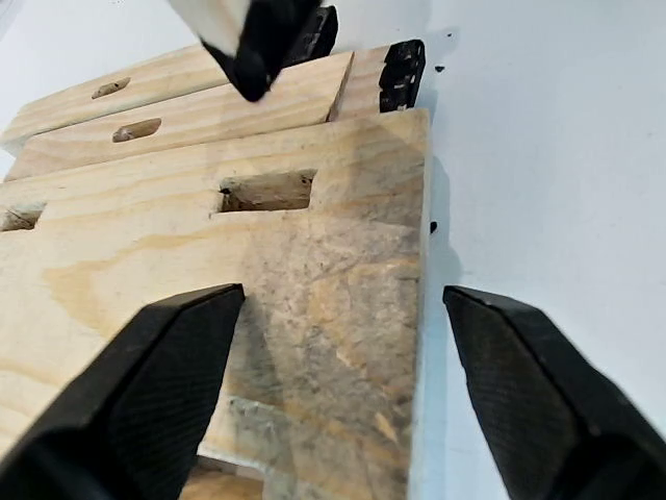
* **camera range gap the point at (545,232) over the point at (408,330):** 0.04m
* **more distant: the point at (216,296) or the point at (532,167):** The point at (532,167)
* **sensor-to-point at (165,320) distance:** 0.07m
* **true distance the point at (408,330) to the point at (502,207):** 0.08m
* **the point at (545,232) → the point at (165,320) length:** 0.13m
* **the point at (502,207) camera depth:** 0.13m
* **the point at (134,211) distance to camera:** 0.13m
